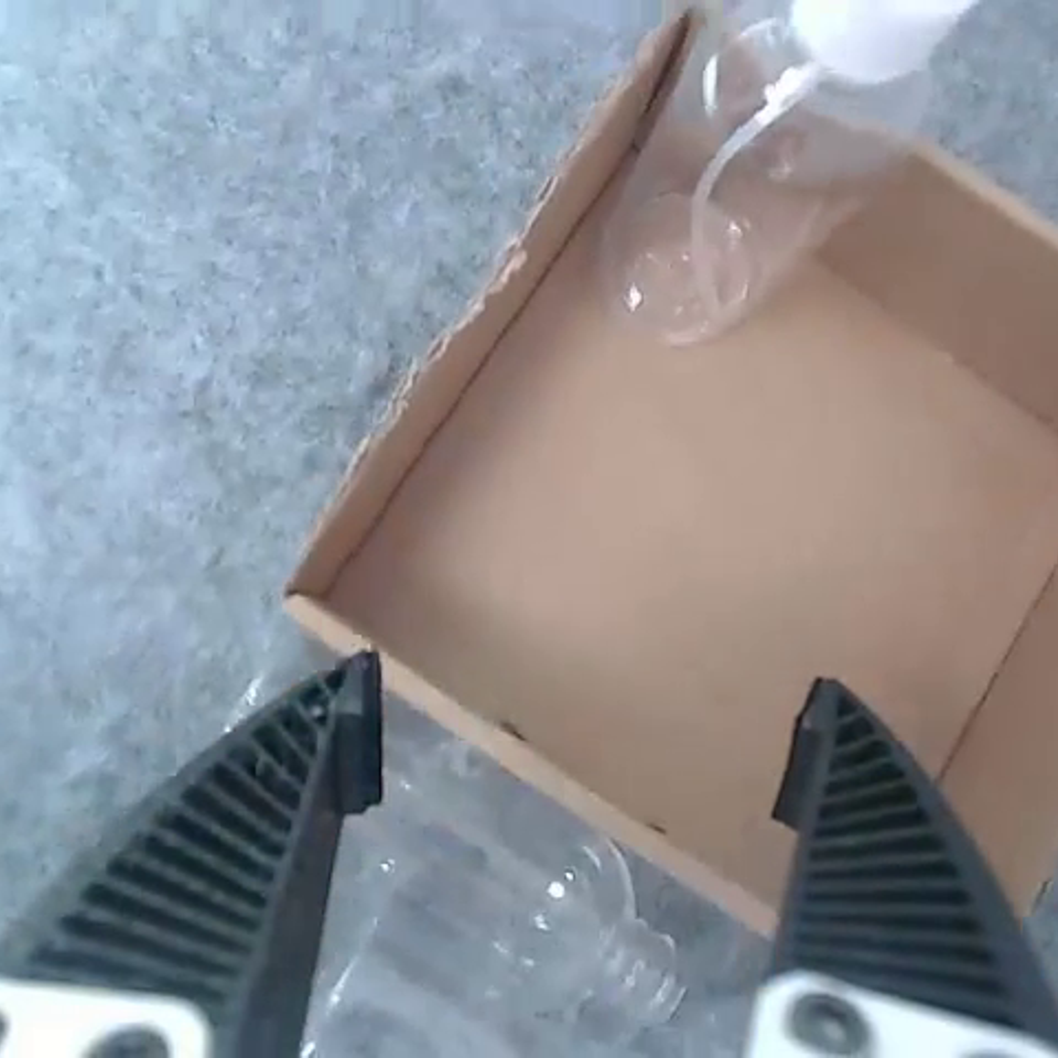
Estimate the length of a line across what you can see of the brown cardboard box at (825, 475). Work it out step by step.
Real size: about 15.5 cm
Edges: (601, 824), (1004, 198)
Size in the image = sqrt((1004 - 601)^2 + (824 - 198)^2) = 745 px
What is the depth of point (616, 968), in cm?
23.1
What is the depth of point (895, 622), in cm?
24.5
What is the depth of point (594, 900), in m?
0.23
